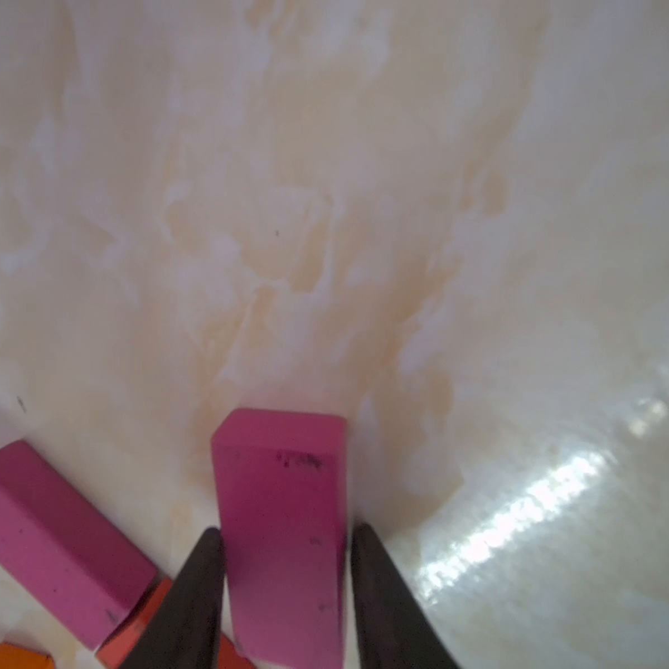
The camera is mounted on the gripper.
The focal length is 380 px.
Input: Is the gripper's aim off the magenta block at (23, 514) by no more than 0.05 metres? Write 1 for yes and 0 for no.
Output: 0
